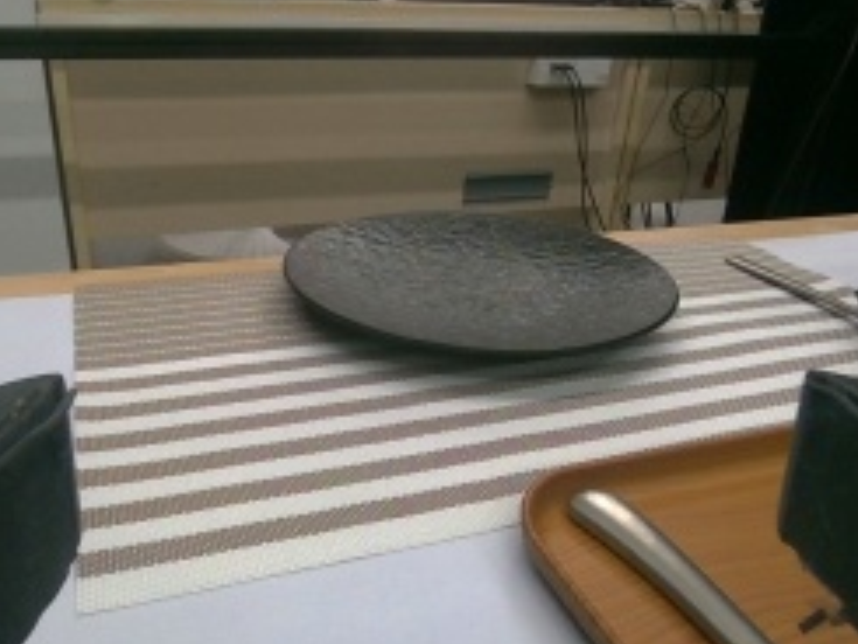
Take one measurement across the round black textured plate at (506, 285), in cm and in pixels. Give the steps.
Real size ≈ 19.8 cm
Edges: (292, 285), (674, 285)
Size in pixels = 674 - 292 = 382 px
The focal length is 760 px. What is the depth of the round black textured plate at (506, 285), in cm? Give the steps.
Distance from the camera = focal length · real size / size in pixels = 760 · 19.8 / 382 = 39.4 cm
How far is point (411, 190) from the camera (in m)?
1.586
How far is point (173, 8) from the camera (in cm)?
126.0
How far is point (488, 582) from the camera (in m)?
0.228
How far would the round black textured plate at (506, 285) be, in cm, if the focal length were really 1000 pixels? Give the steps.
Distance from the camera = focal length · real size / size in pixels = 1000 · 19.8 / 382 = 51.8 cm
